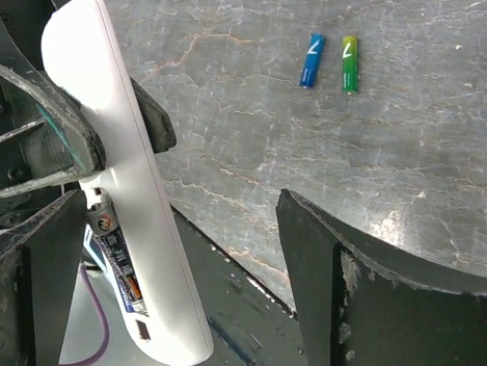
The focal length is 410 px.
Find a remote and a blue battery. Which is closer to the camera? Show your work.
Remote: pixel (129, 212), depth ≈ 14.3 cm
Blue battery: pixel (310, 60), depth ≈ 32.1 cm
Depths: 14.3 < 32.1
Closer: remote
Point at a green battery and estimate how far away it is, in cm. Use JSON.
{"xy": [349, 64], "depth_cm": 29.7}
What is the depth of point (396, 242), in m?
0.27
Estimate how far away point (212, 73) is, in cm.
40.9
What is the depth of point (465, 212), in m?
0.24
